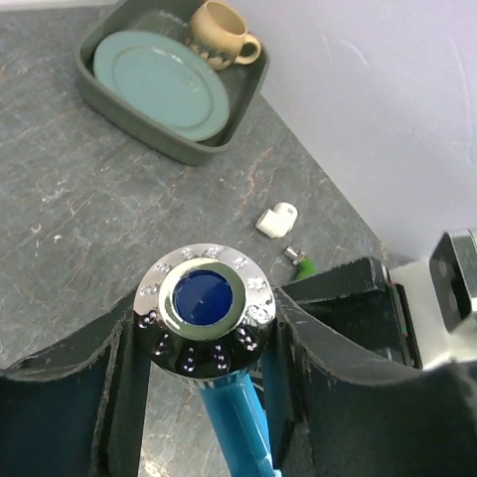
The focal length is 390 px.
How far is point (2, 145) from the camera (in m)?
0.466
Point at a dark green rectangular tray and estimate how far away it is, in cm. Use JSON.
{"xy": [167, 17], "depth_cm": 71.5}
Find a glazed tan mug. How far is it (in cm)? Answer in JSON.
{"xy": [218, 39], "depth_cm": 63.8}
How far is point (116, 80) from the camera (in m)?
0.562
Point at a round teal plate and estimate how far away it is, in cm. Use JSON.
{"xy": [144, 67], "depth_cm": 60.5}
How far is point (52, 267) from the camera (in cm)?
42.8
